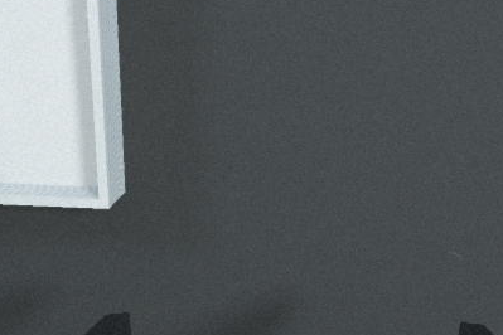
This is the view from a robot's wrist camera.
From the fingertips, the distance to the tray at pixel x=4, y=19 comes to 11 centimeters.
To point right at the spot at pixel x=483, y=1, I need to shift 5 centimeters to the right and 7 centimeters up.
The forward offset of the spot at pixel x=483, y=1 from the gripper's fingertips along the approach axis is 5 centimeters.
